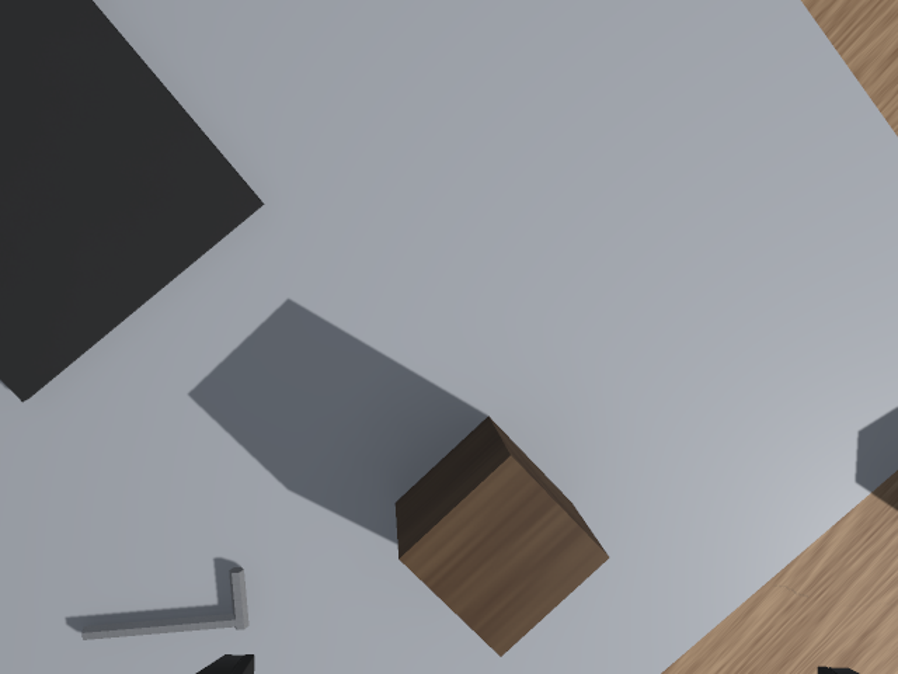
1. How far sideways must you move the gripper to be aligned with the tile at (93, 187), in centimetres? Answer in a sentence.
The side offset from the fingertips to the tile at (93, 187) works out to 12.3cm to the left.
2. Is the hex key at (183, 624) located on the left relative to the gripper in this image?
Yes.
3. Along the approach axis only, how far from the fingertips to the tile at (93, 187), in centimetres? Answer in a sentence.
The axial distance from the jaws to the tile at (93, 187) is 9.4cm.
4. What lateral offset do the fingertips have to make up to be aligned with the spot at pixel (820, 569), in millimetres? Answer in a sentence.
The arm's lateral step to align the jaws with the spot at pixel (820, 569) is 120mm to the right.
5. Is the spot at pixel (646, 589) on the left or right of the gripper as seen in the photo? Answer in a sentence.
The side of the gripper that the spot at pixel (646, 589) is on is the right.
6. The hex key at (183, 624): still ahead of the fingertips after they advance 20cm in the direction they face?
No.
